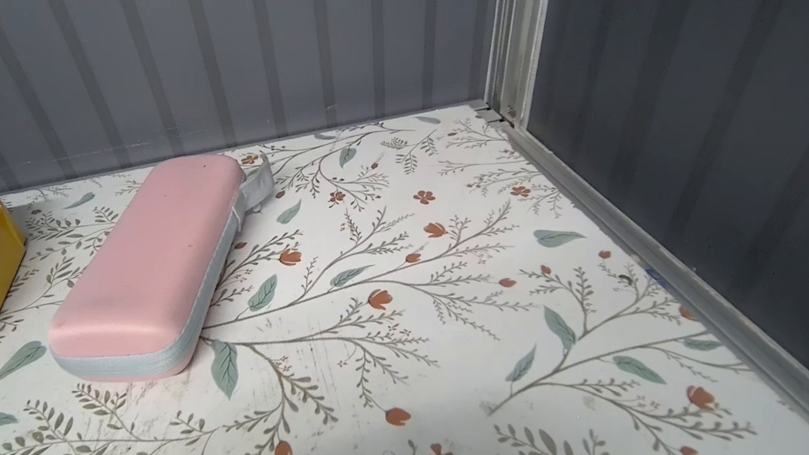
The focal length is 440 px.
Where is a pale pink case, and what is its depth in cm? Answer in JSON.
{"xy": [128, 321], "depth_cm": 22.5}
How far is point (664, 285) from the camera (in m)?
0.27
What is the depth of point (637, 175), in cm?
35.4
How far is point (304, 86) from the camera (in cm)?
45.0
